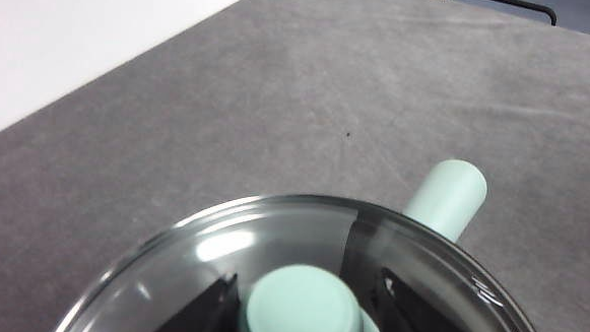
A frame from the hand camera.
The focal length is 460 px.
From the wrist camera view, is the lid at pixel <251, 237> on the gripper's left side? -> yes
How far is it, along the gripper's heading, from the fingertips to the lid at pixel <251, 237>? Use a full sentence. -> The approach depth from the fingertips to the lid at pixel <251, 237> is about 6.4 centimetres.
